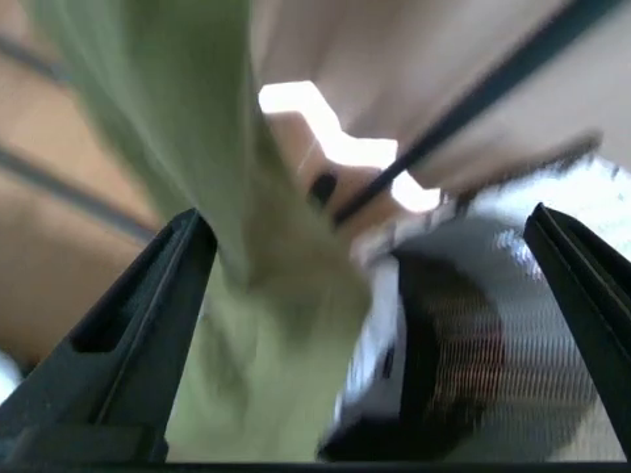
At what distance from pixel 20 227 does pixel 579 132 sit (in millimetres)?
807

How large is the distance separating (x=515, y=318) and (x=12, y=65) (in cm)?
84.5

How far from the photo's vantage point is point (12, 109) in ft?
2.096

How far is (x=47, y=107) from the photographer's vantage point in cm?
65.3

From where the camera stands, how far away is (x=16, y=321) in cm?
58.8

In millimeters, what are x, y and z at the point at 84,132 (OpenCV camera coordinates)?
(-342, -155, 660)

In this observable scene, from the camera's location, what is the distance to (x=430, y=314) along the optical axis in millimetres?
783

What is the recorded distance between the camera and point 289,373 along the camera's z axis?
7.80 inches

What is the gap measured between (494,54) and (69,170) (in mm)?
613

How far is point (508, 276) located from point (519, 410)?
19.2 centimetres

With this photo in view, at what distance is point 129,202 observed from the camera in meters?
0.659

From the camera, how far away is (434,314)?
0.781 metres

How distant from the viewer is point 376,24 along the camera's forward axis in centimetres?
59.1

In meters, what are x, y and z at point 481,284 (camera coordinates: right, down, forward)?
(0.269, 0.078, 0.677)

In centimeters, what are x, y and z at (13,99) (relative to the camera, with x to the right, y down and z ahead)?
(-43.1, -19.7, 64.2)

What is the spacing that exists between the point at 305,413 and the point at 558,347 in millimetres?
533

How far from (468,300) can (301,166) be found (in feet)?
1.234

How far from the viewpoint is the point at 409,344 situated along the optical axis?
29.89 inches

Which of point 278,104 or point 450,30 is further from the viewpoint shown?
point 278,104
